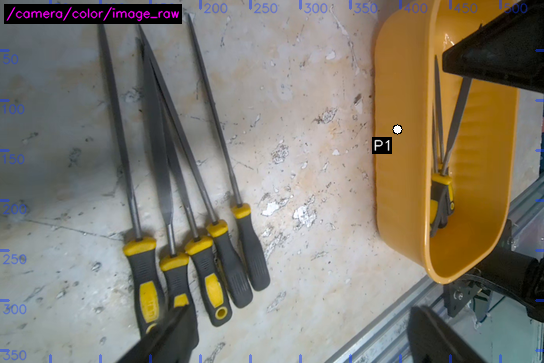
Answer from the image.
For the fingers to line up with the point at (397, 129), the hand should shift 8 cm to the right.
